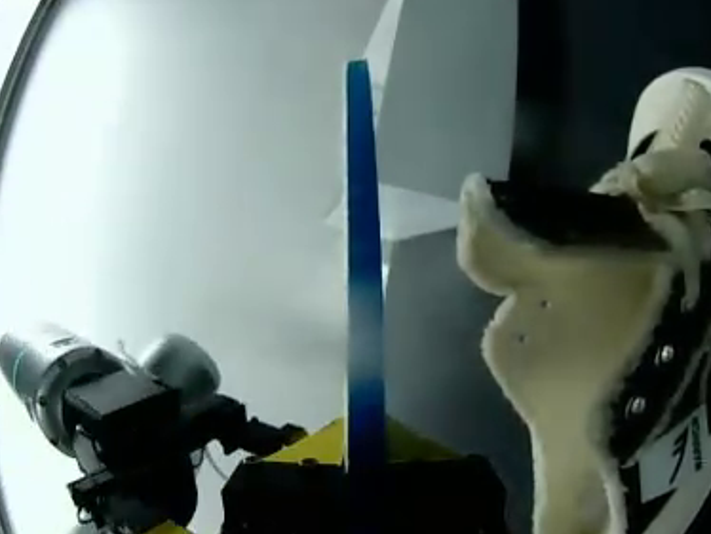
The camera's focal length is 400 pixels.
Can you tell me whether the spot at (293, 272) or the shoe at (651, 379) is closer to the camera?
shoe at (651, 379)
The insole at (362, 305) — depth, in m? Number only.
0.095
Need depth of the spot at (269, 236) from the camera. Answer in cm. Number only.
154.3
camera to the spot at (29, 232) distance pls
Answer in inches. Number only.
55.5
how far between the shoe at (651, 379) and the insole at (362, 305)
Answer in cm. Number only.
9.3
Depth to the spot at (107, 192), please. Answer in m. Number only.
1.451
